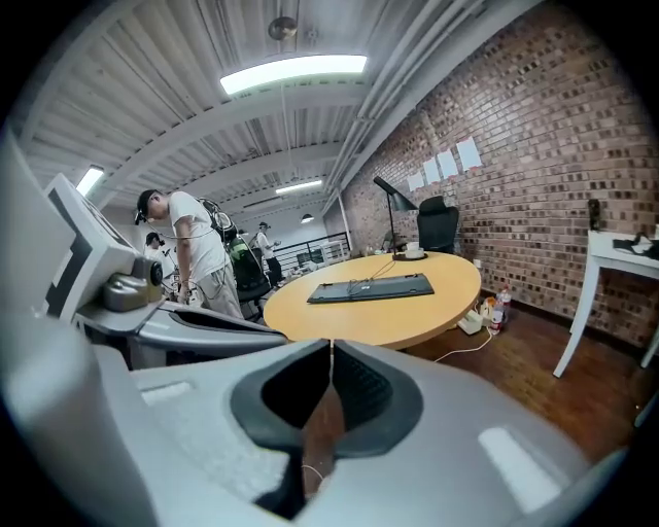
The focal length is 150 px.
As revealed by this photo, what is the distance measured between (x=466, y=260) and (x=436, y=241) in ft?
3.18

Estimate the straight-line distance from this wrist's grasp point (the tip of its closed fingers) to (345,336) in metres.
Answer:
0.27

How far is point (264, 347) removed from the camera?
96 millimetres

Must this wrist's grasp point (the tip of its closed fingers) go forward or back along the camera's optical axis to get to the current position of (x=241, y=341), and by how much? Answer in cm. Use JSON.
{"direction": "back", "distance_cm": 1.8}

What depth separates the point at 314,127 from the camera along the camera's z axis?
2.33m

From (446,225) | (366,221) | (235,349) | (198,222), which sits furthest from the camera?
(366,221)

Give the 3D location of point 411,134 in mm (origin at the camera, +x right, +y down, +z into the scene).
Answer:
(1107, -1759, 1619)

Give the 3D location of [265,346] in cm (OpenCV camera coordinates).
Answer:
(-4.5, 5.8, 9.7)

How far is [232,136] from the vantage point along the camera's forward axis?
190.4cm

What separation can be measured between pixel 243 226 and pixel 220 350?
6.26 m

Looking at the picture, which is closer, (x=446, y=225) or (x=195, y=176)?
(x=446, y=225)

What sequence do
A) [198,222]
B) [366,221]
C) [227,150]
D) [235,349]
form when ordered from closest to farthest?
1. [235,349]
2. [198,222]
3. [227,150]
4. [366,221]

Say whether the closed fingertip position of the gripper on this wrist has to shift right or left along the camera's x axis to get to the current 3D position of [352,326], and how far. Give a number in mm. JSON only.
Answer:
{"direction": "right", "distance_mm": 64}

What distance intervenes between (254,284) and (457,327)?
2495mm

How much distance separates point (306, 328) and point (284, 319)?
122mm

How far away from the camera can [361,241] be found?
15.296 feet

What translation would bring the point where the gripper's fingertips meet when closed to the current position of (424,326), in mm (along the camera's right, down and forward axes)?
(212, 86, 188)

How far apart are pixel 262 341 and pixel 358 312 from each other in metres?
0.38

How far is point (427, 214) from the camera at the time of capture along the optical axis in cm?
147.8

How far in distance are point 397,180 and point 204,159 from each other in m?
3.55

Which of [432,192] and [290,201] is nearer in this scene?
[432,192]

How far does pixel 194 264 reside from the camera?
0.90 metres

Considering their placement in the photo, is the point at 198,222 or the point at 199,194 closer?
the point at 198,222

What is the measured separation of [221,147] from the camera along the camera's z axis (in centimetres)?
205.9

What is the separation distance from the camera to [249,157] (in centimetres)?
270.7

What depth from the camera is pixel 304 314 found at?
19.99 inches

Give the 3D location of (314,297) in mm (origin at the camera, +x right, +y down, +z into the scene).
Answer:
(-60, 135, 589)
